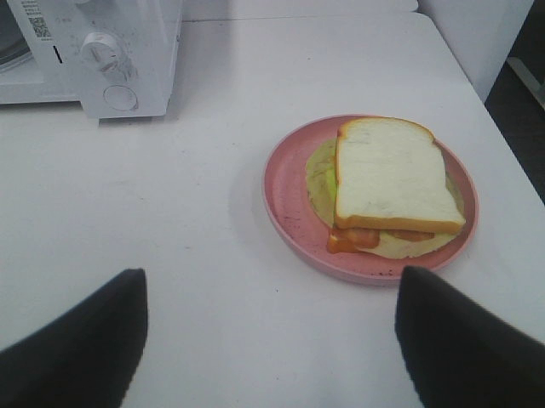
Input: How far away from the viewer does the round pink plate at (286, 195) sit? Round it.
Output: roughly 44 centimeters
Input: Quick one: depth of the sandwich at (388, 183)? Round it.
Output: roughly 39 centimeters
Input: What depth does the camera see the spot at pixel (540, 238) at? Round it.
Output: roughly 42 centimeters
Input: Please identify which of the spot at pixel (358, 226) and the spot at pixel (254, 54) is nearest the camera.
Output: the spot at pixel (358, 226)
